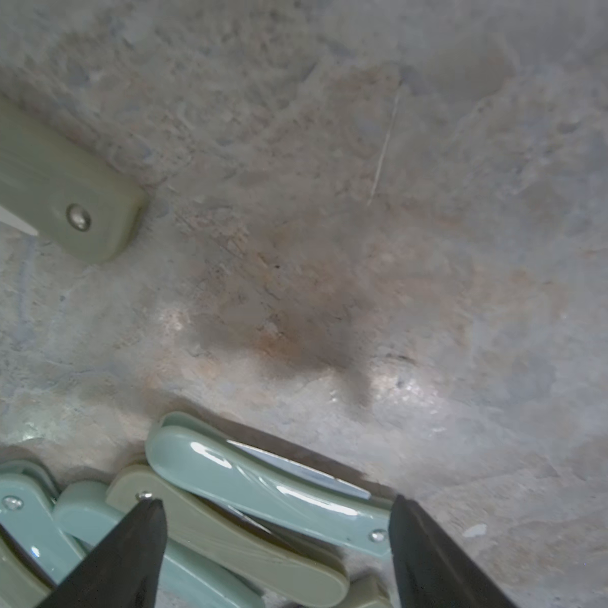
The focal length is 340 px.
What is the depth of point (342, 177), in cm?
8.0
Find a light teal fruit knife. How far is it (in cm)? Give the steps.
Position in the image: (233, 473)
Edge pixels: (259, 518), (284, 458)
Size in pixels = √((284 − 259)² + (518 − 458)²) = 65 px
True size ≈ 2.1 cm
Depth = focal length × true size / size in pixels = 340 × 2.1 / 65 = 11.0 cm
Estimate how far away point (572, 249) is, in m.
0.09
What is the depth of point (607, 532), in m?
0.13
